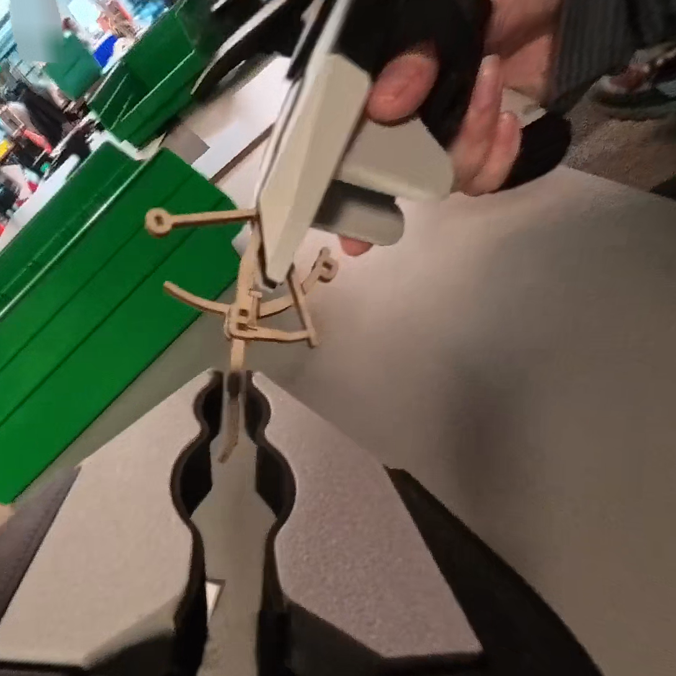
the depth at the spot at pixel (411, 591)?
A. 2.2cm
B. 12.5cm
C. 7.1cm
D. 4.0cm
Answer: C. 7.1cm
What's the z-distance of the spot at pixel (489, 128) from the camera?
A. 15.6cm
B. 22.0cm
C. 11.1cm
Answer: B. 22.0cm
How much more distant than the spot at pixel (307, 516) is the spot at pixel (528, 536)?
A. 7.9cm
B. 12.6cm
Answer: A. 7.9cm
Is it the case that the spot at pixel (131, 254) lies farther from the camera than the spot at pixel (199, 110)?
A. Yes
B. No
Answer: B. No
